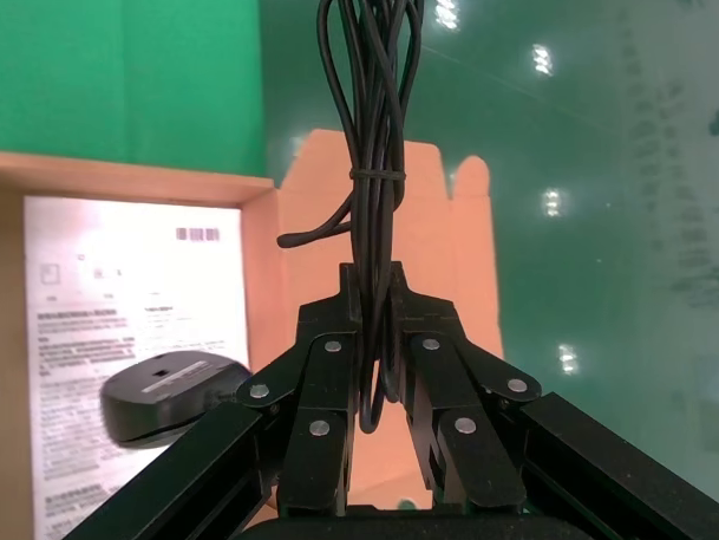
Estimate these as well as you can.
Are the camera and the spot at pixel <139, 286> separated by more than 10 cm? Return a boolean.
true
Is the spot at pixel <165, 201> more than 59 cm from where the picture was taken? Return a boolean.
false
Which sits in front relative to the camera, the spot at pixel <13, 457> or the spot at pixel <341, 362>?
the spot at pixel <341, 362>
